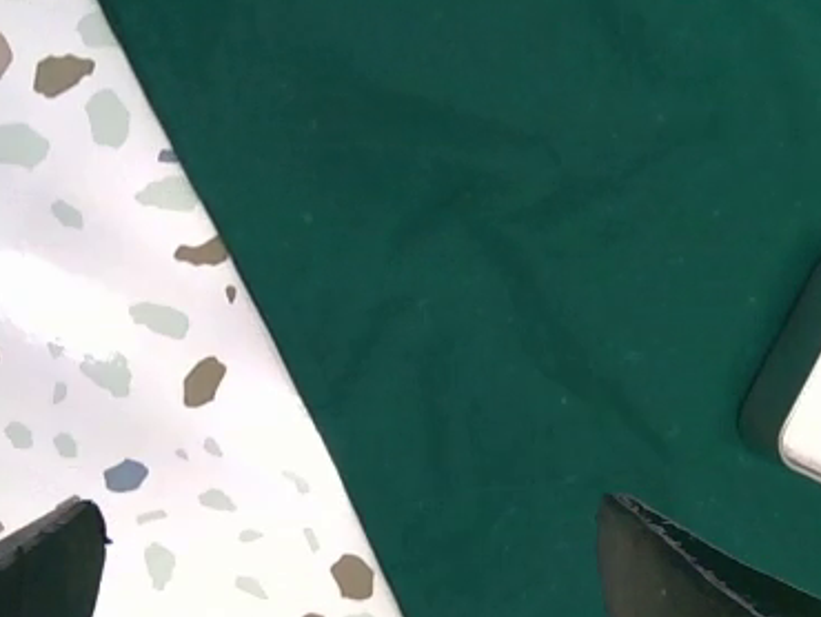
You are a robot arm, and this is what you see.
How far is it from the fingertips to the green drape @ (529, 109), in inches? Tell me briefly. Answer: The gap is 8.0 inches.
